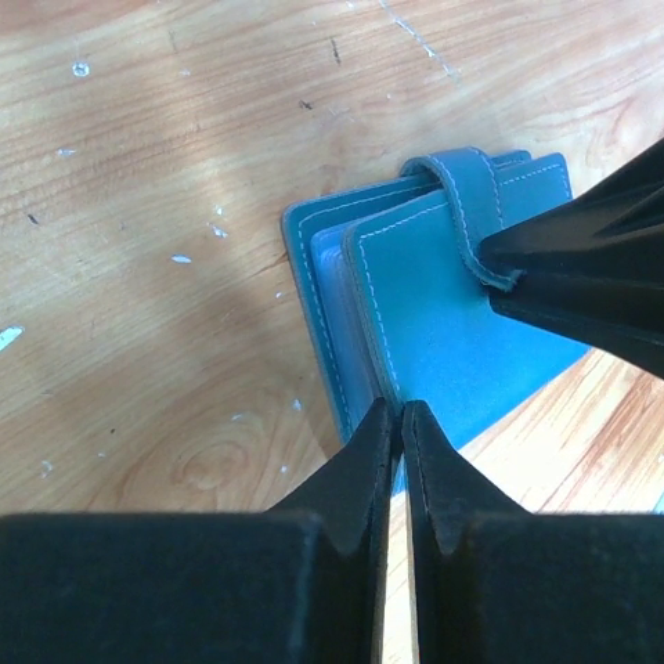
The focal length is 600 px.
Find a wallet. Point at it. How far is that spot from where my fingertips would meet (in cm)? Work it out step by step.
Where the fingertips would meet: pixel (403, 412), depth ≈ 14.9 cm
Wallet: pixel (414, 339), depth ≈ 14.5 cm
Forward = object depth - fingertip depth = 14.5 - 14.9 = -0.4 cm
Right of the fingertips ≈ 0.3 cm
Down from the fingertips ≈ -1.8 cm
Distance = sqrt(forward^2 + right^2 + down^2) = sqrt((-0.4)^2 + 0.3^2 + (-1.8)^2) = 1.9 cm
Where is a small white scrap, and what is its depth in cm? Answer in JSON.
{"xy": [10, 332], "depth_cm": 10.7}
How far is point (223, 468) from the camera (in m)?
0.14
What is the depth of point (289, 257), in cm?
14.7
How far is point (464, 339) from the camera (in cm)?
15.8
